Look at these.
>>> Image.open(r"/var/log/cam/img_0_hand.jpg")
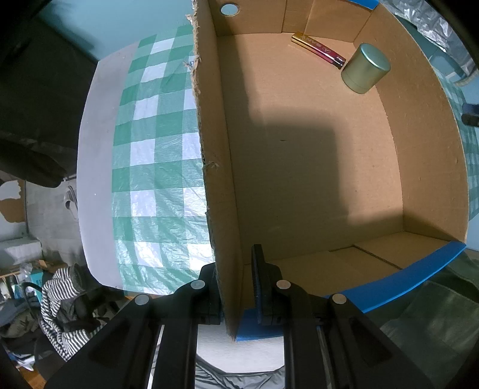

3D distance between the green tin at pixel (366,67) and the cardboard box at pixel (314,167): 5.4 in
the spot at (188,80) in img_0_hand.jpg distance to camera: 7.2 in
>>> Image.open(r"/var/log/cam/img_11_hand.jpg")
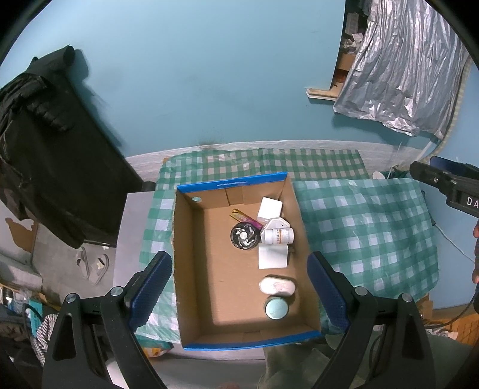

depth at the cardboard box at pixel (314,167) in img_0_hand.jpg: 6.9 in
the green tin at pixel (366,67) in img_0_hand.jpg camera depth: 4.8 in
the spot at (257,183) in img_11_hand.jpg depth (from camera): 14.3 in
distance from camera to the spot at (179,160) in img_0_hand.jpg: 7.3 in
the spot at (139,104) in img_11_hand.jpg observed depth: 25.4 in
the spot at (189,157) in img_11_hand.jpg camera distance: 37.2 in
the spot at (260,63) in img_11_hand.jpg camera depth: 20.5 in
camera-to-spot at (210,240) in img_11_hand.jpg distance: 16.0 in
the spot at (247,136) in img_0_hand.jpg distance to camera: 7.0 in
